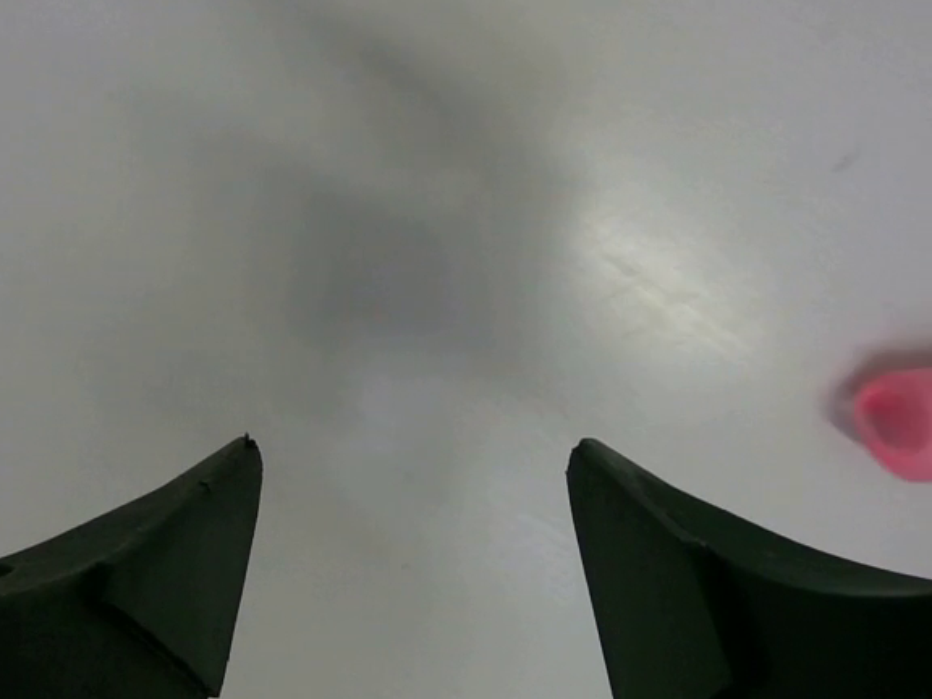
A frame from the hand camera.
How much left-right adjustment before the fingers are lined up with the pink eraser near 893,402? Use metres. 0.175 right
how far forward along the gripper's axis is the pink eraser near 893,402 relative to the finger tips
Use metres. Digits only. 0.056
